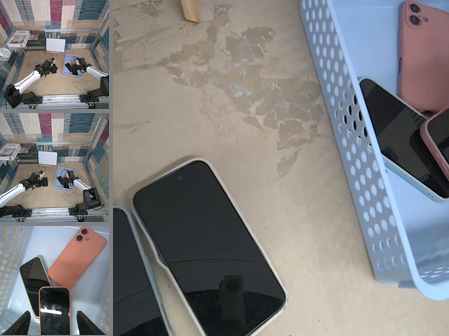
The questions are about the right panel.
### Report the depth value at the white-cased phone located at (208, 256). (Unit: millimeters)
Approximately 247 mm.

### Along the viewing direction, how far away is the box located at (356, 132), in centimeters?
Approximately 26.2 cm.

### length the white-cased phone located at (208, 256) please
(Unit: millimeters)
Approximately 147 mm.

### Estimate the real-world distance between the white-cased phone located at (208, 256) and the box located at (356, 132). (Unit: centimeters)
Approximately 16.0 cm.

